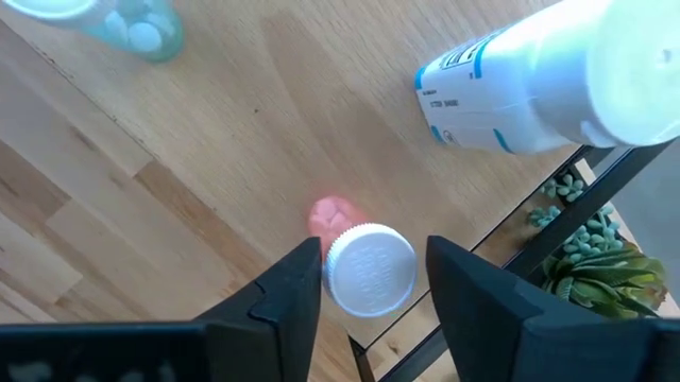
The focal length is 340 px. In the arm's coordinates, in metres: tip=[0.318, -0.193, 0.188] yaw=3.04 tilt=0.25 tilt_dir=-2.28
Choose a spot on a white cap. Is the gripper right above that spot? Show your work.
White cap: pixel (369, 271)
Going straight down, the gripper lands at: (380, 250)
Gap right in the picture ~ -0.006 m
Gap up in the picture ~ -0.002 m
Picture right, in the arm's axes = (cos(yaw), sin(yaw)) = (cos(3.04), sin(3.04)) = (-0.995, 0.101)
Picture up, in the arm's axes = (-sin(yaw), cos(yaw)) = (-0.101, -0.995)
Move = gap right * picture right + gap up * picture up = -0.006 * (-0.995, 0.101) + (-0.002) * (-0.101, -0.995) = (0.006, 0.001) m
Target = tip + move = (0.318, -0.193) + (0.006, 0.001) = (0.324, -0.192) m
Distance to move = sqrt(0.006**2 + 0.001**2) = 0.006 m
Lined up (within 0.02 m)? 0.006 < 0.02, so yes
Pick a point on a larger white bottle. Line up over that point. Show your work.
Larger white bottle: pixel (542, 80)
Going straight down, the gripper lands at: (380, 250)
Gap right in the picture ~ 0.034 m
Gap up in the picture ~ 0.050 m
Picture right, in the arm's axes = (cos(yaw), sin(yaw)) = (cos(3.04), sin(3.04)) = (-0.995, 0.101)
Picture up, in the arm's axes = (-sin(yaw), cos(yaw)) = (-0.101, -0.995)
Move = gap right * picture right + gap up * picture up = 0.034 * (-0.995, 0.101) + 0.050 * (-0.101, -0.995) = (-0.039, -0.046) m
Target = tip + move = (0.318, -0.193) + (-0.039, -0.046) = (0.279, -0.239) m
Distance to move = sqrt((-0.039)**2 + (-0.046)**2) = 0.060 m
Lined up already (within 0.02 m)? 0.060 >= 0.02, so no
